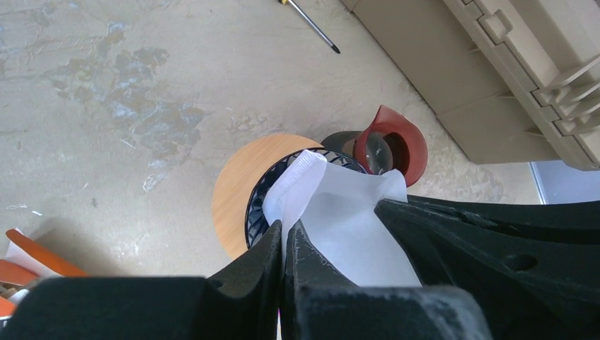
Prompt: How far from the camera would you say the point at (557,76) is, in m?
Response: 0.283 m

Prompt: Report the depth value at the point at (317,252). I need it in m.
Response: 0.098 m

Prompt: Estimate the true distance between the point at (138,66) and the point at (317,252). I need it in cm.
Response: 36.2 cm

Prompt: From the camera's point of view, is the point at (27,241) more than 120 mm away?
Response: yes

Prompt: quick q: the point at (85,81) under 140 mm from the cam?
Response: no

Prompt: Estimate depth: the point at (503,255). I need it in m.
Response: 0.102 m

